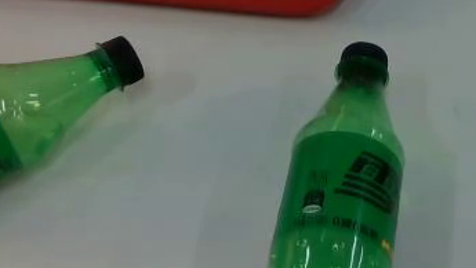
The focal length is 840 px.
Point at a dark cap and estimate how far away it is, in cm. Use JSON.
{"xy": [124, 60], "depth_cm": 49.3}
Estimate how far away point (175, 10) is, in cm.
57.7
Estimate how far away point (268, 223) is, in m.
0.46
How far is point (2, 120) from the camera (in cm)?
44.8
